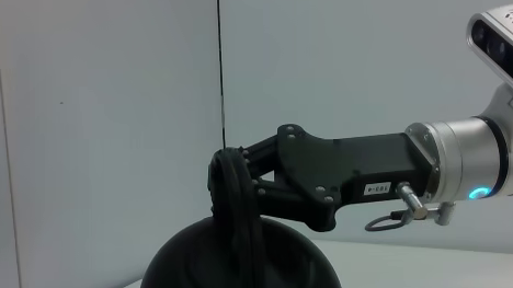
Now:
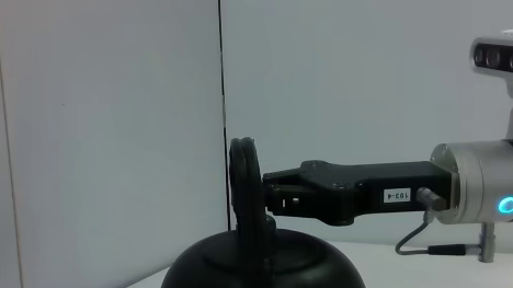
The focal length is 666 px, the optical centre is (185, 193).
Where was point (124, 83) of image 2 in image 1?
[121, 84]
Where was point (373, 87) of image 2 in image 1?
[370, 87]
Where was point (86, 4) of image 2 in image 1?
[83, 6]
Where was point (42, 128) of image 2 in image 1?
[39, 129]
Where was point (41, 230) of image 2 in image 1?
[37, 230]
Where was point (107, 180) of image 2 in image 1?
[104, 179]
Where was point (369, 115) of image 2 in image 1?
[366, 115]
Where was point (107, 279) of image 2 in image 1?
[104, 278]
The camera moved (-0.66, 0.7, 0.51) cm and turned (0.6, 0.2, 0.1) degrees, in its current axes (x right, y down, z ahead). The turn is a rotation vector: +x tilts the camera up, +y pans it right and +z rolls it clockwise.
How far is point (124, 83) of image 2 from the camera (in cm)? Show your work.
Match in image 1: (121, 84)
Lens distortion: small
Corrected for the turn = (121, 84) rotated by (-0.6, -0.2, -0.1) degrees = (119, 91)
Disparity in y = 91 - 83 = 8 px, too small to triangulate
Depth by eye ≈ 73.8 cm
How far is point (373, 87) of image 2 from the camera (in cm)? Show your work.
Match in image 1: (370, 87)
Lens distortion: small
Corrected for the turn = (370, 87) rotated by (-0.6, -0.2, -0.1) degrees = (367, 94)
Disparity in y = 94 - 87 = 7 px, too small to triangulate
Depth by eye ≈ 83.6 cm
